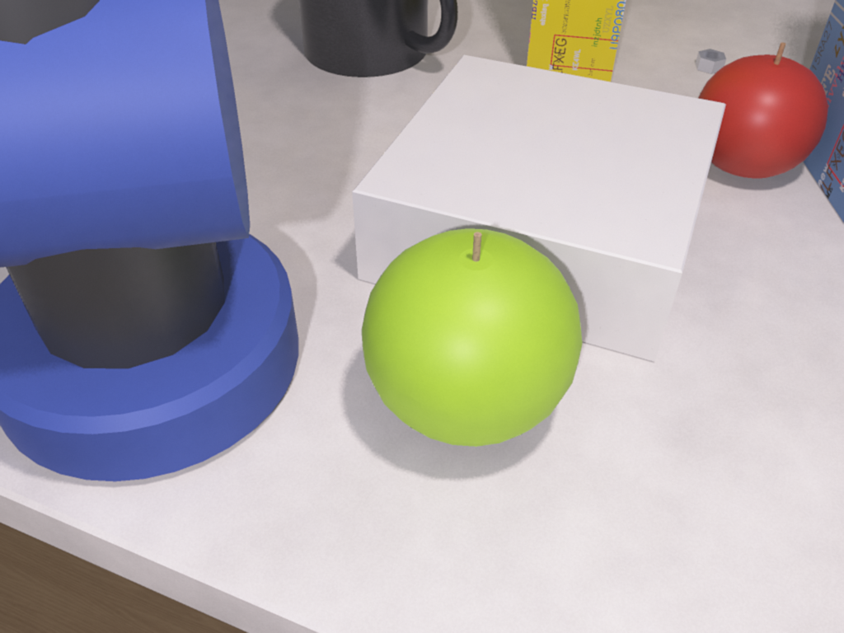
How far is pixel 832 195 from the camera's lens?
39.6 centimetres

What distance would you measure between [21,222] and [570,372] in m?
0.172

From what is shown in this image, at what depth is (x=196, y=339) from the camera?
28.0cm

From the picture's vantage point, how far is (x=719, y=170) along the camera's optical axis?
421mm

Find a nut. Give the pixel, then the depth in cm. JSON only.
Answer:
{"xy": [710, 61], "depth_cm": 49.5}

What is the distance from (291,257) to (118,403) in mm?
129

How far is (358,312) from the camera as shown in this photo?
34.0 centimetres

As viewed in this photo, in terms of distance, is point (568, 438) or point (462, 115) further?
point (462, 115)

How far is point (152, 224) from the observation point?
8.81 inches

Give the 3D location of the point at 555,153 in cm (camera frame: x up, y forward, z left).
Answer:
(7.1, 34.2, -5.8)

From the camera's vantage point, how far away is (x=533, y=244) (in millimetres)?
303

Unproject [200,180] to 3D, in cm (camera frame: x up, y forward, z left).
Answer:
(3.7, 21.3, 6.0)

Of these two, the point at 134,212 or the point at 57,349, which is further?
the point at 57,349

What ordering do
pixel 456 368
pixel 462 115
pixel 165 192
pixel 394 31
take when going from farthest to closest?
pixel 394 31, pixel 462 115, pixel 456 368, pixel 165 192

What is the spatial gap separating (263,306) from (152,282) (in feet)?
0.164

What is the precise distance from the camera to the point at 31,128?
197mm

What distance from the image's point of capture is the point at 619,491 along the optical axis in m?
0.275

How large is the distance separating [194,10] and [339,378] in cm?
15.4
